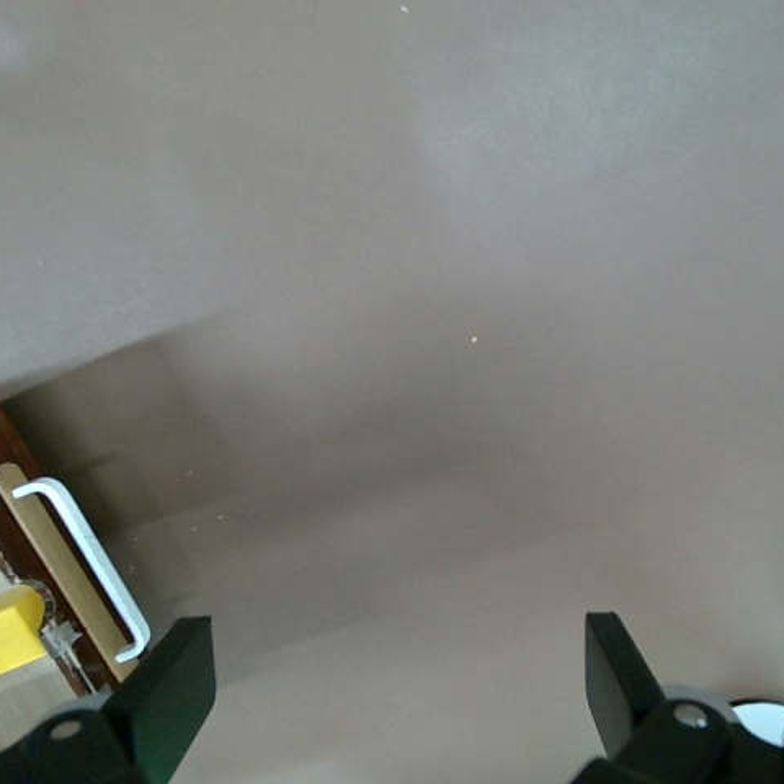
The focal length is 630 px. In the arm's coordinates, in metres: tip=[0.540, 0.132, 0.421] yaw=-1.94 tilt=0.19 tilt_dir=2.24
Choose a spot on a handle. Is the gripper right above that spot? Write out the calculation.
Handle: pixel (43, 485)
Where the gripper would land: (469, 332)
Offset right in the picture ≈ -0.320 m
Offset up in the picture ≈ -0.091 m
Picture right, in the arm's axes = (cos(yaw), sin(yaw)) = (cos(-1.94), sin(-1.94)) = (-0.361, -0.933)
Picture up, in the arm's axes = (-sin(yaw), cos(yaw)) = (0.933, -0.361)
Move = offset right × picture right + offset up × picture up = -0.320 × (-0.361, -0.933) + (-0.091) × (0.933, -0.361) = (0.031, 0.331) m
Target = tip + move = (0.540, 0.132) + (0.031, 0.331) = (0.571, 0.463) m
Distance to move = √(0.031² + 0.331²) = 0.332 m
Lined up (within 0.02 m)? 0.332 ≥ 0.02, so no
